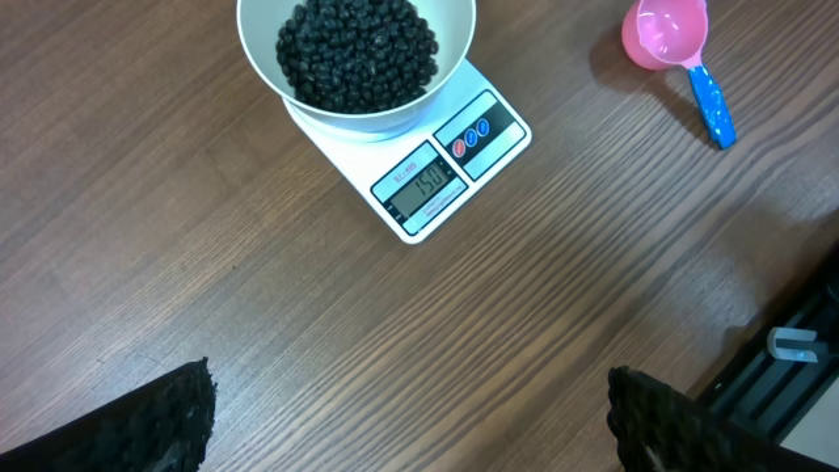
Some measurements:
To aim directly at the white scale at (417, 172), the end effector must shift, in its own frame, down.
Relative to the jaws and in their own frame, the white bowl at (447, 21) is 21 mm to the right, 78 mm up and 313 mm forward.
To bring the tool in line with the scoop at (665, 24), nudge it right.
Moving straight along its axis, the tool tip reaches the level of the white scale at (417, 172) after 279 mm.
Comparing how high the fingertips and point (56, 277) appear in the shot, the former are lower.
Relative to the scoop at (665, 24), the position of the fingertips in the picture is lower.
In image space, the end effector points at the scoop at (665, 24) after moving up.
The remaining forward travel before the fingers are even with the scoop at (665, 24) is 362 mm.
